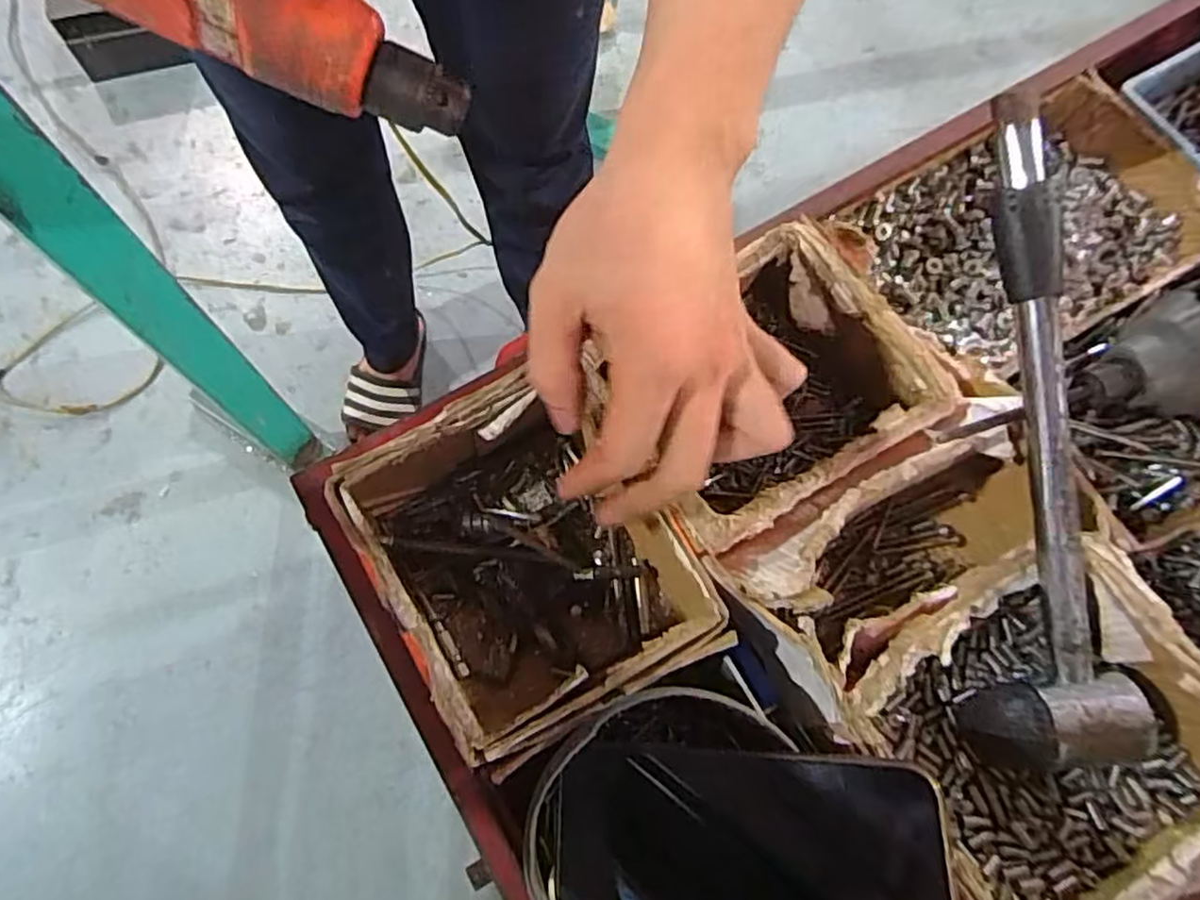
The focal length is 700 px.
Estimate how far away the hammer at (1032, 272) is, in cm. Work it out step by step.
Opposite edges: (994, 97), (1125, 763)
Real span across the view ≈ 30.0 cm
Apparent span = sqrt((1125 - 994)^2 + (763 - 97)^2) = 679 px
Depth = focal length * real span / apparent span = 700 * 30.0 / 679 = 30.9 cm
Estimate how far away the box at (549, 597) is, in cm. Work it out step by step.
Opposite edges: (447, 403), (610, 700)
Real span across the view ≈ 16.6 cm
Apparent span = sqrt((610 - 447)^2 + (700 - 403)^2) = 339 px
Depth = focal length * real span / apparent span = 700 * 16.6 / 339 = 34.3 cm
